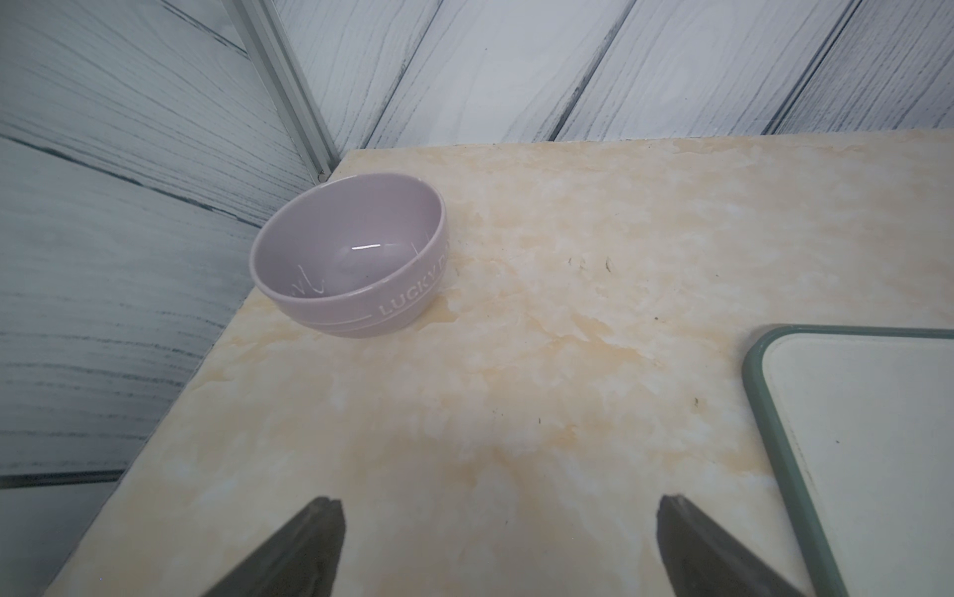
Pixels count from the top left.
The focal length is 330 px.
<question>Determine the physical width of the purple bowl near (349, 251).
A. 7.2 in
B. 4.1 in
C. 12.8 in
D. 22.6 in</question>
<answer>B</answer>
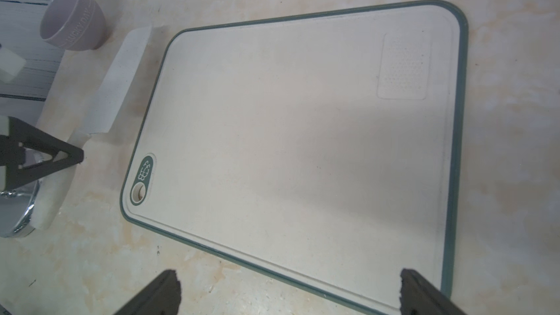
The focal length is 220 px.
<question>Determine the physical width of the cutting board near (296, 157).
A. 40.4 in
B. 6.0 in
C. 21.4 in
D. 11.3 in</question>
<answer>D</answer>
